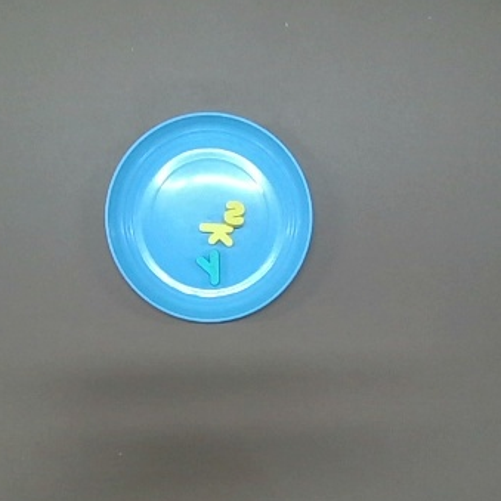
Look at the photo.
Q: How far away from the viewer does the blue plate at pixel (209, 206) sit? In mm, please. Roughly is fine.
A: 561 millimetres
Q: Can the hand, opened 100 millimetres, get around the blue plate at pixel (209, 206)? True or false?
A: false
